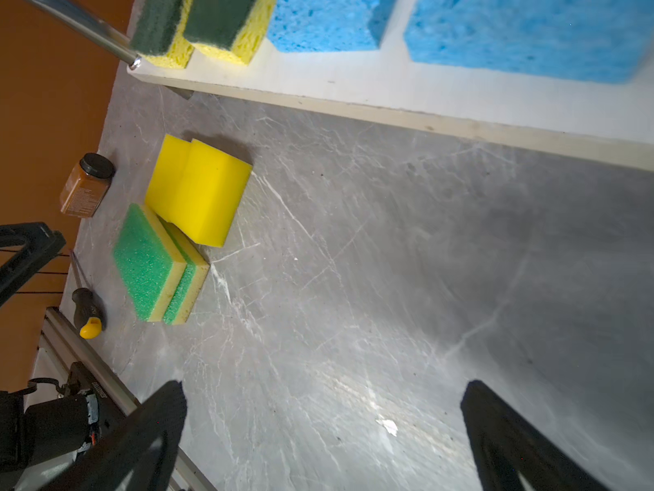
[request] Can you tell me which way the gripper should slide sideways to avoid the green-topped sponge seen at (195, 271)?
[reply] Right
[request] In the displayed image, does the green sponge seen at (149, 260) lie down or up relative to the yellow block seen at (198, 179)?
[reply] Down
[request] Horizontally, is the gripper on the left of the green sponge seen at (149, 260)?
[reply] No
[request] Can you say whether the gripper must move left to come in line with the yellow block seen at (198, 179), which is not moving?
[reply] Yes
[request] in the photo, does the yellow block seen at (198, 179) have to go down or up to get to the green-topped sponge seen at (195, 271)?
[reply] Down
